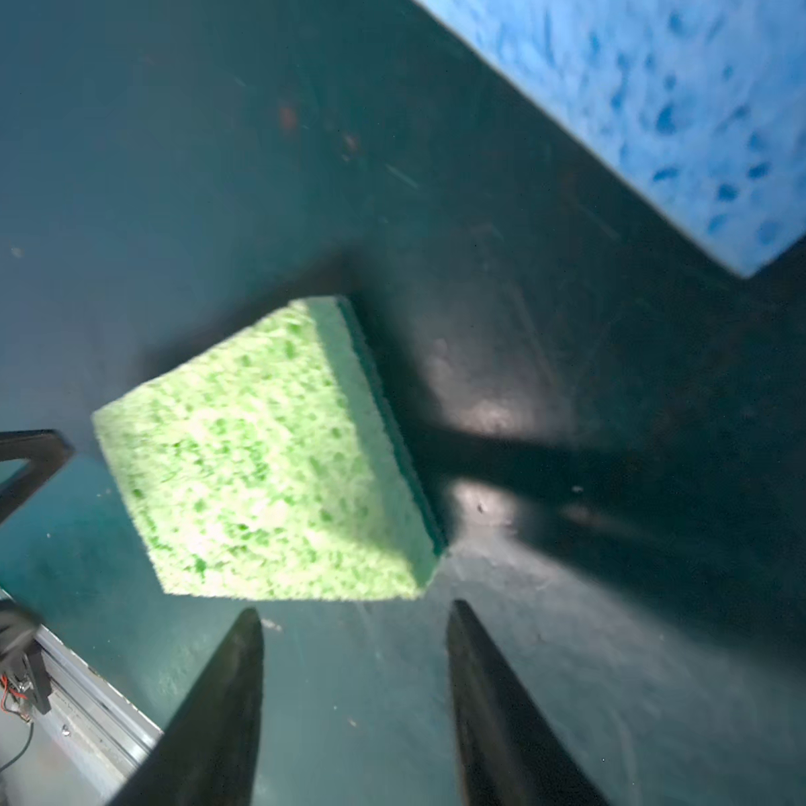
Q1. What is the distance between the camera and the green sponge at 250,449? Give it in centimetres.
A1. 12.2 centimetres

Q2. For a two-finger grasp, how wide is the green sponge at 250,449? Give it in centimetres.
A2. 6.9 centimetres

